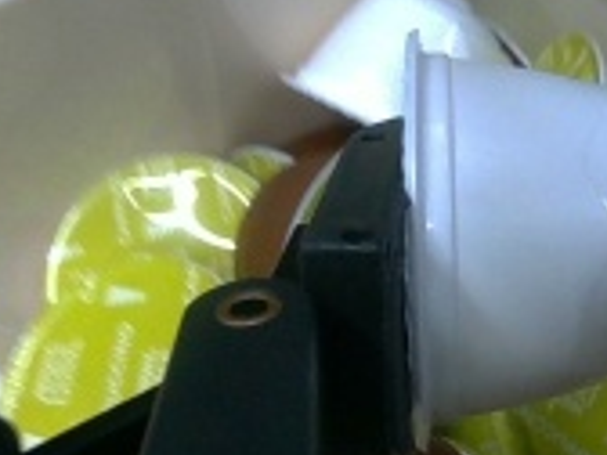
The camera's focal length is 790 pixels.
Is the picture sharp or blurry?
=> The picture is rather blurry, with soft edges and little fine detail.
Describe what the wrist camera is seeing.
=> A black gripper is up against a white, cup-shaped pod on the right side of the view. Around and behind it are more pods, including some with shiny yellow-green lids, another white one and a brown one. The background is a plain beige surface.
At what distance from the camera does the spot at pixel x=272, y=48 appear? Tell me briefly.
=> 17.3 cm.
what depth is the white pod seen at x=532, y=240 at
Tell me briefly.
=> Roughly 8.4 cm.
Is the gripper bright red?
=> No, the gripper is black.
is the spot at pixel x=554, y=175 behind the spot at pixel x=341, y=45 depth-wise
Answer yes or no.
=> no
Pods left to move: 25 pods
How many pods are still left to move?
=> There are 25 pods left to move.
